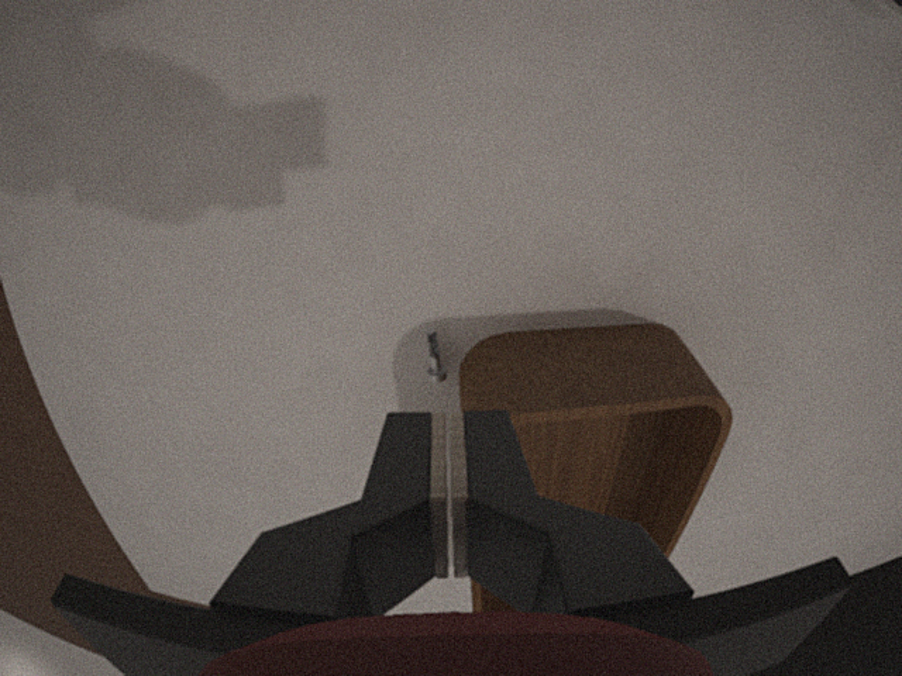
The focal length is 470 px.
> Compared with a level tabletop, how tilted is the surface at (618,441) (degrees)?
0 degrees
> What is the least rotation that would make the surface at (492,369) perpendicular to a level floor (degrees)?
0 degrees
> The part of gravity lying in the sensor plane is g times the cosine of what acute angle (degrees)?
57 degrees
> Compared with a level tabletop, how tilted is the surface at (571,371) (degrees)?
90 degrees
